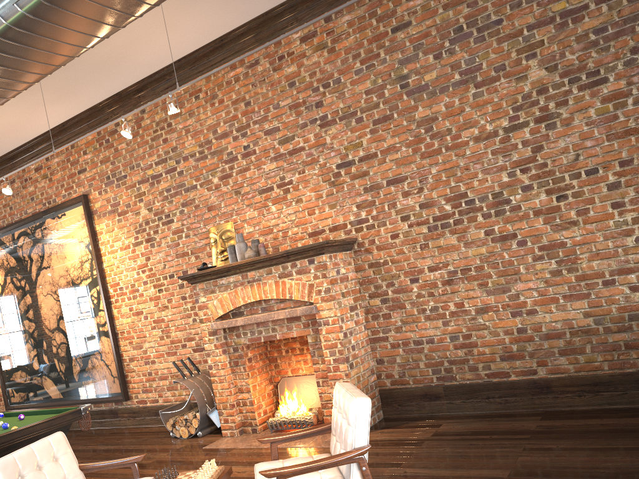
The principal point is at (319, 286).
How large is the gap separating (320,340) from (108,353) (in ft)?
12.8

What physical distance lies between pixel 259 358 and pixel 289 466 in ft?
11.2

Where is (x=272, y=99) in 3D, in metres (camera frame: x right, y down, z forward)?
(-0.52, -2.06, 6.08)

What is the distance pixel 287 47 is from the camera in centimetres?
590

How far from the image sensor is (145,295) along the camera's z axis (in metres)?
7.50

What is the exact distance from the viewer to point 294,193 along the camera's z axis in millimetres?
6064

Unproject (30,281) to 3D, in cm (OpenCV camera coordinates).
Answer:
(-460, -8, 879)

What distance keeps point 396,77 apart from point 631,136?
2.13 m

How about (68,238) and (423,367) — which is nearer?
(423,367)

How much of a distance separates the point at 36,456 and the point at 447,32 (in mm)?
4762

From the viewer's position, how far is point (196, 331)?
279 inches

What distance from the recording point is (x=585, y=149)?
179 inches

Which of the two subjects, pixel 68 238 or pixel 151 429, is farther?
pixel 68 238

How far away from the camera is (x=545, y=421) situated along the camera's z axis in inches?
184

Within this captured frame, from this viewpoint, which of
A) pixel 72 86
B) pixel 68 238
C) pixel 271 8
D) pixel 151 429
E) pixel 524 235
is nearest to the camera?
pixel 524 235

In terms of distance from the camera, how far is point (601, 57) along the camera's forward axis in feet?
14.5

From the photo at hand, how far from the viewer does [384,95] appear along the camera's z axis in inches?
213

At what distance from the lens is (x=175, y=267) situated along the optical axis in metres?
7.15

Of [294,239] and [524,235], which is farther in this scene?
[294,239]

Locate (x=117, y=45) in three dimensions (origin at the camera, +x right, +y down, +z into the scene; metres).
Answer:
(-2.14, -2.55, 5.85)

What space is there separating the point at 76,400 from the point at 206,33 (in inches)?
225

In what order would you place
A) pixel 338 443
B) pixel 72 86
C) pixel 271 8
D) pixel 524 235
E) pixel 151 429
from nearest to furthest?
pixel 338 443, pixel 524 235, pixel 271 8, pixel 72 86, pixel 151 429

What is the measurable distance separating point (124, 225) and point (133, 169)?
78 cm
